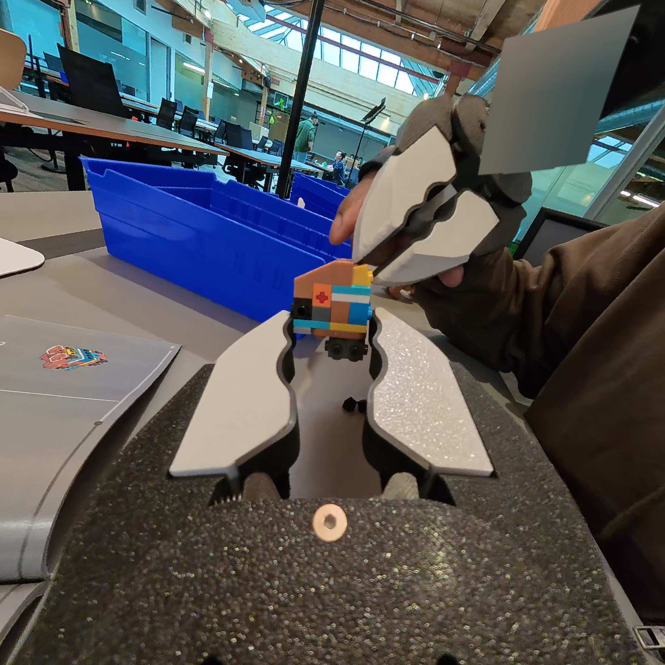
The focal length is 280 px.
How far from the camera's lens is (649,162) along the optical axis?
3568mm

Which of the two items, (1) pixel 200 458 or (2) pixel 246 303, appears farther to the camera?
(2) pixel 246 303

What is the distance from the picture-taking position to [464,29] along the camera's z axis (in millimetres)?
4287

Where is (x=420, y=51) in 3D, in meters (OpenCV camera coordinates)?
(1.489, -4.735, 4.695)

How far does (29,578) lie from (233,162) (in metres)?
4.788

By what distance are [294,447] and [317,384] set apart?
197mm

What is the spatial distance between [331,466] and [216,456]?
0.514 ft

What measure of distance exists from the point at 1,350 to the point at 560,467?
47.2 centimetres

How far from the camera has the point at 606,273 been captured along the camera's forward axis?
283 mm

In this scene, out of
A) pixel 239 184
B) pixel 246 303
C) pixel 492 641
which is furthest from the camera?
pixel 239 184

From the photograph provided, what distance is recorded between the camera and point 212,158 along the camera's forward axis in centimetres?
285.2

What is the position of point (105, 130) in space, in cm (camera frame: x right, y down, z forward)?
(-130.6, -116.4, 160.7)

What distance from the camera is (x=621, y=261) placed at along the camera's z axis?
27.3 cm

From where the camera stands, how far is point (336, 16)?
4712 mm

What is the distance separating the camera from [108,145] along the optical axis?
1.664 metres

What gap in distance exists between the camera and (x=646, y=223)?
275 mm

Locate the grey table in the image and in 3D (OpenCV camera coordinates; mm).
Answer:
(108,287), at (-234, -47, 292)

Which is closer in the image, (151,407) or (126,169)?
(151,407)
